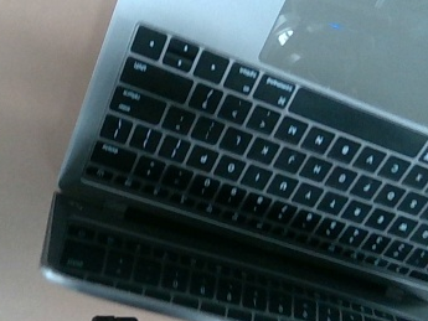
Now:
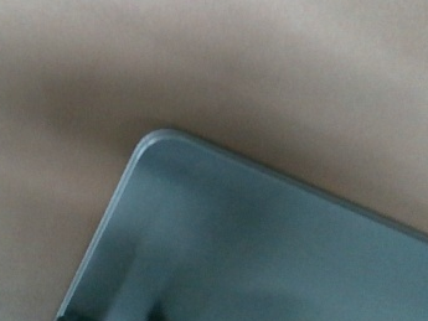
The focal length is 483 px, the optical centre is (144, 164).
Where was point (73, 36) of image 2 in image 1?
out of view
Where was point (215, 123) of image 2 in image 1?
out of view
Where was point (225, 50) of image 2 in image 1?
out of view
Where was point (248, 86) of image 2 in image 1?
out of view
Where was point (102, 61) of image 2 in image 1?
out of view
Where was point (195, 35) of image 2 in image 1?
out of view
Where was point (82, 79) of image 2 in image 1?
out of view
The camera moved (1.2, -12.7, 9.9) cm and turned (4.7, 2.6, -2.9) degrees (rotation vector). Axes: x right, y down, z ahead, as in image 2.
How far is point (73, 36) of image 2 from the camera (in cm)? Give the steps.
Match in image 1: out of view, so can't triangulate
Estimated depth ≈ 12.9 cm
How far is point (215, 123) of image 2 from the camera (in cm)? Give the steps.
Match in image 1: out of view, so can't triangulate
Estimated depth ≈ 14.0 cm
